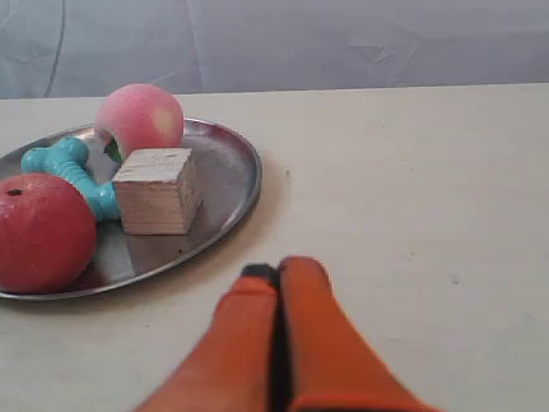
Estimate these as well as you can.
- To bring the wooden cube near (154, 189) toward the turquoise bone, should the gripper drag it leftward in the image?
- yes
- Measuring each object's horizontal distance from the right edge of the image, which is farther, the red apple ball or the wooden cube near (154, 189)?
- the red apple ball
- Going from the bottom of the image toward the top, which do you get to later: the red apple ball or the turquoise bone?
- the turquoise bone
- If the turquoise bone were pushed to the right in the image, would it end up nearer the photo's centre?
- yes
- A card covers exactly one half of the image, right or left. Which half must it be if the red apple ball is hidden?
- left
